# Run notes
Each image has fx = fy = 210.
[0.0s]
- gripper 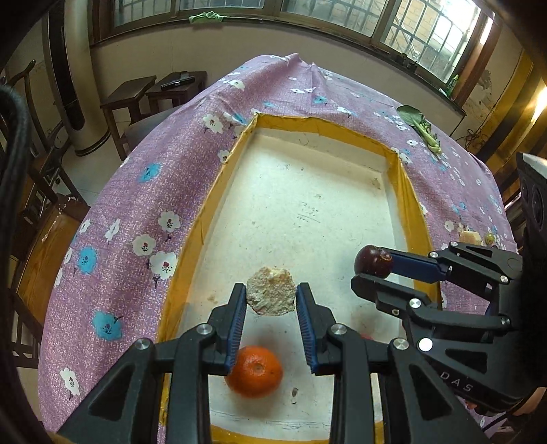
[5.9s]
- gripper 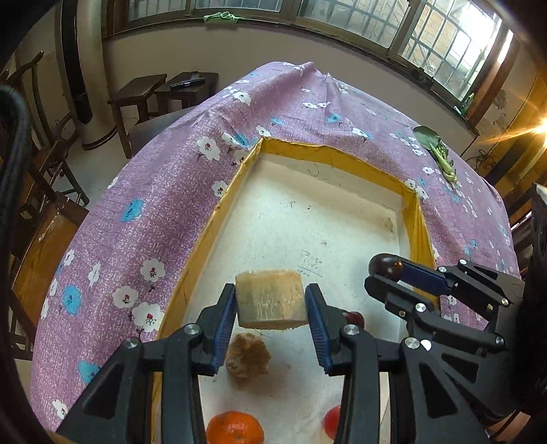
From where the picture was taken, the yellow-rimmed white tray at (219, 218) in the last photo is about 0.147 metres away.
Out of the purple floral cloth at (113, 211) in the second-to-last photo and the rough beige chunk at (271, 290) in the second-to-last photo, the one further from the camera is the purple floral cloth.
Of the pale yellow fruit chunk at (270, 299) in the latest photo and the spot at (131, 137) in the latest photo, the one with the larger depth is the spot at (131, 137) in the latest photo.
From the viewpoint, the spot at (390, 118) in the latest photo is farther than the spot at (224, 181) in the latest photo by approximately 0.218 metres.
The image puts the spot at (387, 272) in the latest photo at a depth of 0.132 metres.
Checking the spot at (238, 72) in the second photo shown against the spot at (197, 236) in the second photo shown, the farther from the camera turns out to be the spot at (238, 72) in the second photo shown.
